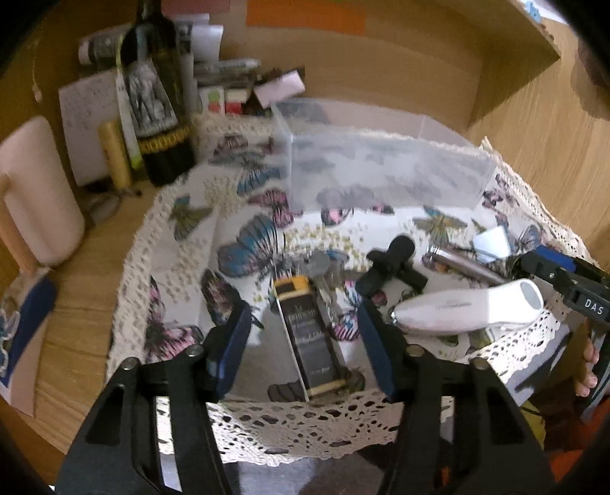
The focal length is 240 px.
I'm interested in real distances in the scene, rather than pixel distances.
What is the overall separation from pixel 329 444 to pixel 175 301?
125 millimetres

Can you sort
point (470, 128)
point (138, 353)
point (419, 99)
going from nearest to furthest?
point (138, 353)
point (419, 99)
point (470, 128)

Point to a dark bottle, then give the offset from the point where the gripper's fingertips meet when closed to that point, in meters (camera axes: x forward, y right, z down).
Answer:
(160,95), offset (0.041, -0.151, -0.191)

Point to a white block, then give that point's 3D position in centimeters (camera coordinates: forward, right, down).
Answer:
(492, 240), at (16.8, 17.5, -0.5)

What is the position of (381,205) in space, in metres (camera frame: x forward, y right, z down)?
(0.228, 0.078, -0.041)

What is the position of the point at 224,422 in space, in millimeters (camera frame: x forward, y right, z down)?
(86, -40, 88)

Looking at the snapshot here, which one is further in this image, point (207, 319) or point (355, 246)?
point (355, 246)

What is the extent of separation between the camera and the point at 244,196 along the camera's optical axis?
0.729 feet

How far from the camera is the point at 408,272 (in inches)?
6.63

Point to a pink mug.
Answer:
(34, 198)

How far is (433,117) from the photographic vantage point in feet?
1.369

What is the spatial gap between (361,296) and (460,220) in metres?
0.173

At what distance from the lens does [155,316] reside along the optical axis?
0.125 metres

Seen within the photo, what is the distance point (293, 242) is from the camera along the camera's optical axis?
7.28 inches

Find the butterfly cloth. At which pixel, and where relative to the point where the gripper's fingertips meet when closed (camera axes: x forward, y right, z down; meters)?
[191,267], offset (0.019, -0.080, -0.020)

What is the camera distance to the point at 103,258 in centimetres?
16.4

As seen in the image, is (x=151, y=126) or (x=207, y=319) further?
(x=151, y=126)

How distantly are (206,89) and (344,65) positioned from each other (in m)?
0.254

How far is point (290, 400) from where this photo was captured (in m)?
0.103

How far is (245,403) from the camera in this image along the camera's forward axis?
0.313 feet

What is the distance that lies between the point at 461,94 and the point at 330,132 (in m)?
0.371
